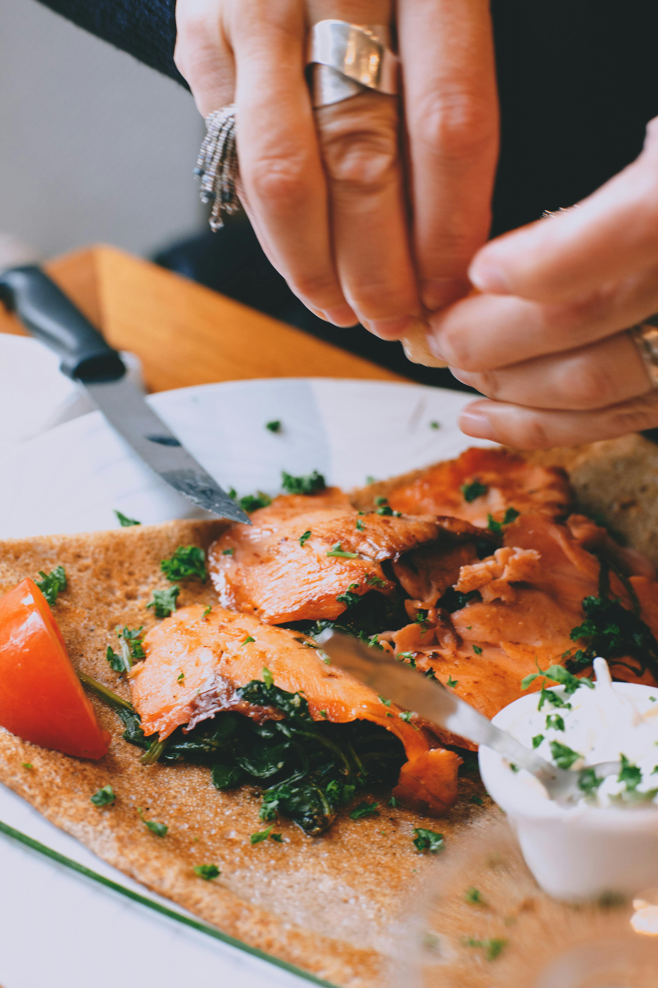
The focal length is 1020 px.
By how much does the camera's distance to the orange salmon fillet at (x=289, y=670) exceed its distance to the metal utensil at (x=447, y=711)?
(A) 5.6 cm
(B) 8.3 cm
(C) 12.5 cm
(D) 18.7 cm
A
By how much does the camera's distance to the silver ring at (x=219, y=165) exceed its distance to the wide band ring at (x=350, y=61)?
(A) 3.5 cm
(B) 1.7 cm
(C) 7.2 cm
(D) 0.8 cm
A
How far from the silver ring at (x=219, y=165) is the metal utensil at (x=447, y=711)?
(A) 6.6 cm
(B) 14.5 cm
B
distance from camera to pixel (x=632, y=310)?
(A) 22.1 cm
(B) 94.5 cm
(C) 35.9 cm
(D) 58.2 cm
A
